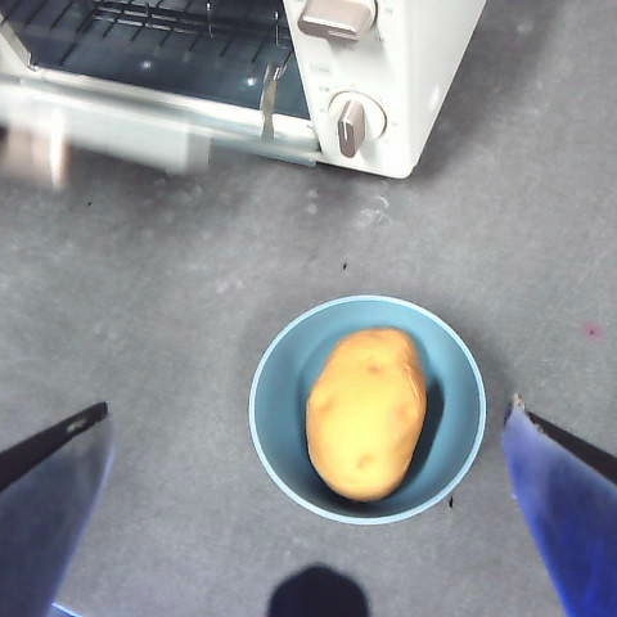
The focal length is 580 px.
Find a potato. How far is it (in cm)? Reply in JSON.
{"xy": [368, 413], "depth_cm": 29.0}
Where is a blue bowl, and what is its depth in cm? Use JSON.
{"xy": [278, 426], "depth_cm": 32.0}
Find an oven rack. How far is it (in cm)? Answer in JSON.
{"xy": [183, 25], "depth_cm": 49.0}
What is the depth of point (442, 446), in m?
0.32
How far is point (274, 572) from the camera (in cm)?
32.2
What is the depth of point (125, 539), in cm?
34.1
